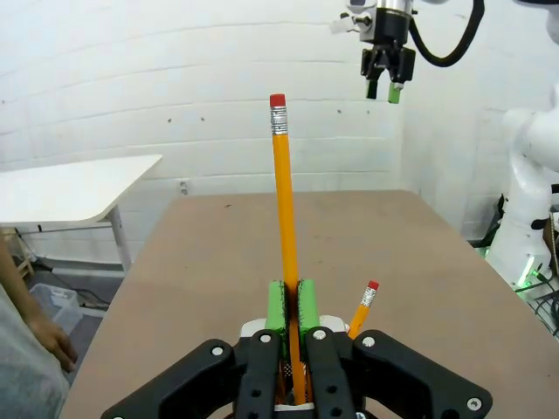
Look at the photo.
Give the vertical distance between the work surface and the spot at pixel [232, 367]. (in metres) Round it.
0.19
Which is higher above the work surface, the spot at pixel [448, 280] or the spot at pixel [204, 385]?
spot at pixel [204, 385]
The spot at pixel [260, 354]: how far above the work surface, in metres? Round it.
0.19
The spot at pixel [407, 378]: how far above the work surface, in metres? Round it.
0.19
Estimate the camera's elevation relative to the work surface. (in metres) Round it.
0.28
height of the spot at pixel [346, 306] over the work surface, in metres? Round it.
0.00
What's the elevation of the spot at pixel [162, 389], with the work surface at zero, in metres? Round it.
0.19
